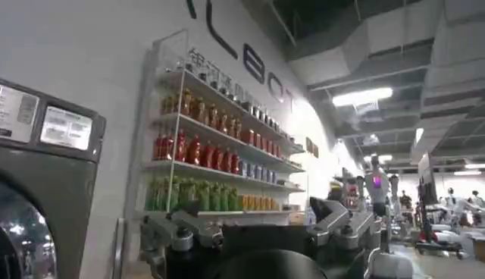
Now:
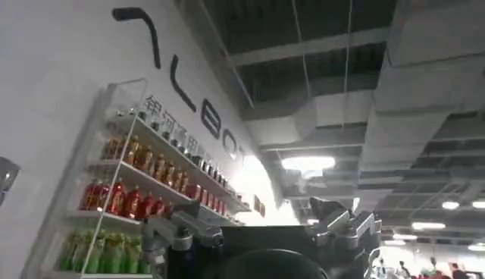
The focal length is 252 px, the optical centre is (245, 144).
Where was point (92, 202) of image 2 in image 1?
[161, 152]
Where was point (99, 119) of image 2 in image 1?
[152, 77]
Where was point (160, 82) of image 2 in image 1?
[198, 32]
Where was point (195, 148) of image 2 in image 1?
[242, 95]
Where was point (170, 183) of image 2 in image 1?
[225, 130]
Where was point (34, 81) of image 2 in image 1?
[91, 50]
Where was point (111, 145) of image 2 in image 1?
[167, 101]
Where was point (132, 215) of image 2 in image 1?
[197, 161]
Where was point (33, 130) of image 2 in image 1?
[101, 96]
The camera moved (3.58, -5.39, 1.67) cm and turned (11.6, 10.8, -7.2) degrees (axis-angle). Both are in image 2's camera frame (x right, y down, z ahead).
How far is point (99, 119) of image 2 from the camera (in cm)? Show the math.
Same point in image 1: (152, 77)
Lens distortion: small
With the camera's turn undone = (152, 77) rotated by (-11.6, -10.8, 7.2) degrees = (105, 111)
Shift in y = 111 - 119 = -8 px, too small to triangulate
Depth by eye: about 180.2 cm
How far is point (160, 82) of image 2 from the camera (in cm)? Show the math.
Same point in image 1: (198, 32)
Lens distortion: small
With the camera's turn undone = (198, 32) rotated by (-11.6, -10.8, 7.2) degrees = (163, 77)
Shift in y = 77 - 82 = -5 px, too small to triangulate
Depth by eye: about 261.1 cm
